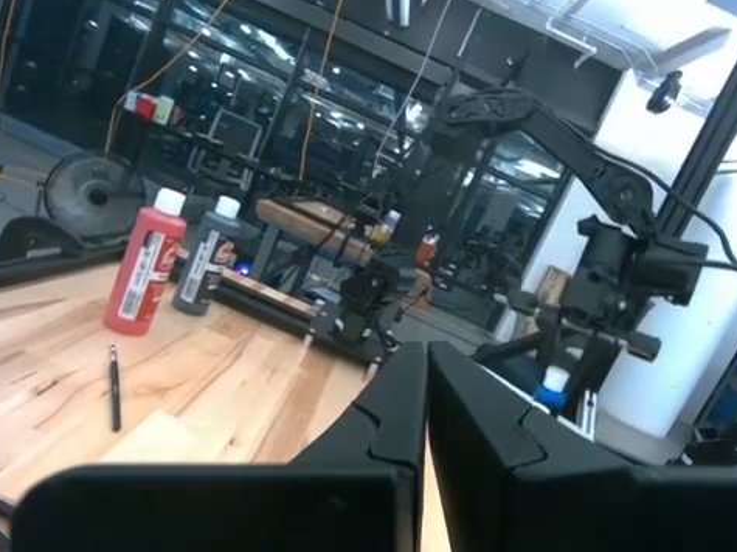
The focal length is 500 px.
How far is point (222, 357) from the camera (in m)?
0.601
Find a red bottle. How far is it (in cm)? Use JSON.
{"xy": [159, 231], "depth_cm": 53.2}
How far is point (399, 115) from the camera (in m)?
4.187
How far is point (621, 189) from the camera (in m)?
0.602
